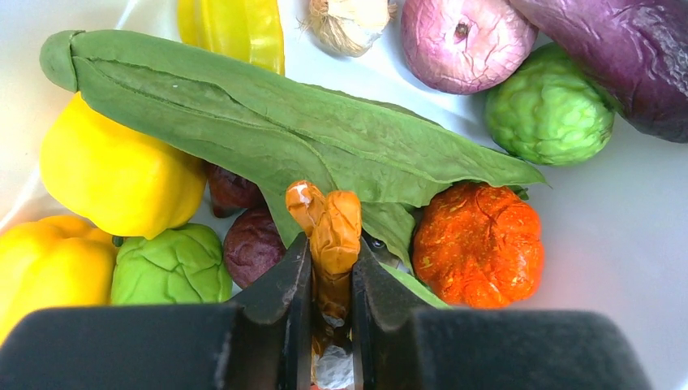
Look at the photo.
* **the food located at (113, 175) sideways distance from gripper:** Left 10 centimetres.
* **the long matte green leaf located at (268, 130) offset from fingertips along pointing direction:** 3 centimetres.
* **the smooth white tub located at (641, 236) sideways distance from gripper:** Right 15 centimetres.
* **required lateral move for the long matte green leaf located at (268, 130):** Left.
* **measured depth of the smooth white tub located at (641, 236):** 17 centimetres.
